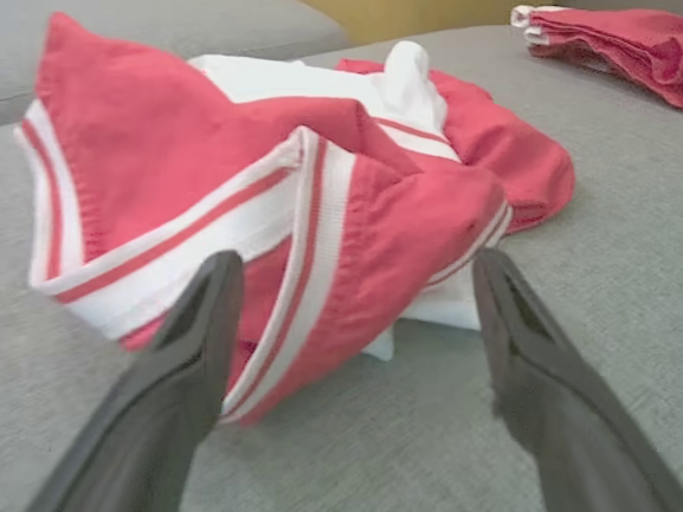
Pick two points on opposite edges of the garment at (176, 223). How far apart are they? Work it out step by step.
Real size ≈ 12.3 cm
Edge pixels: (35, 178), (413, 299)
Size in pixels = √((413 − 35)² + (299 − 178)²) = 397 px
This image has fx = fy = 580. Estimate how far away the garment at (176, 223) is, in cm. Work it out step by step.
Distance from the camera = focal length × real size ÷ size in pixels = 580 × 12.3 ÷ 397 = 18.0 cm
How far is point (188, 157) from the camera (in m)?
0.172
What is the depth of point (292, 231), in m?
0.158
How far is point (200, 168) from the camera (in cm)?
17.0
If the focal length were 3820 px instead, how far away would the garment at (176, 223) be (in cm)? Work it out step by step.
Distance from the camera = focal length × real size ÷ size in pixels = 3820 × 12.3 ÷ 397 = 118.4 cm
